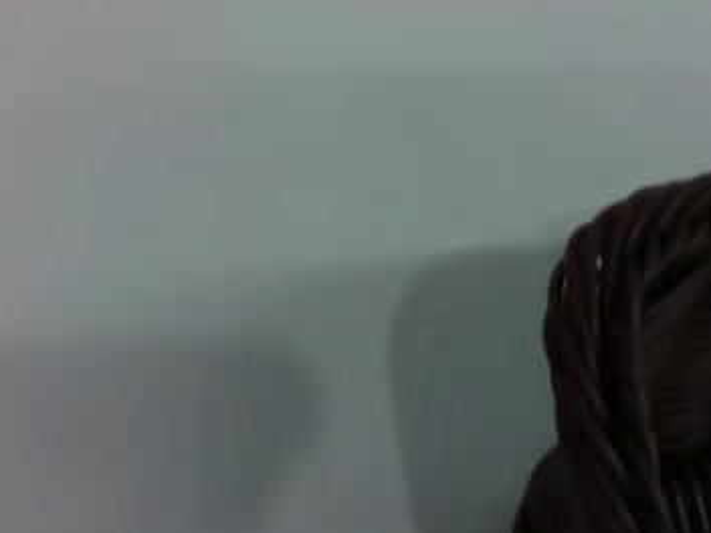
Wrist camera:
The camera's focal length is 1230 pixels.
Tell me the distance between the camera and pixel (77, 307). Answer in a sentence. The camera is 0.421m from pixel (77, 307).
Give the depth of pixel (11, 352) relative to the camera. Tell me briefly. About 0.410m.
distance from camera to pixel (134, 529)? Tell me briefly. Somewhere near 0.390m.
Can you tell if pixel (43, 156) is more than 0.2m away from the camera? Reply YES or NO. YES
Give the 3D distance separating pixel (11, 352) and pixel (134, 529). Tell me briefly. Straight line: 0.074m.
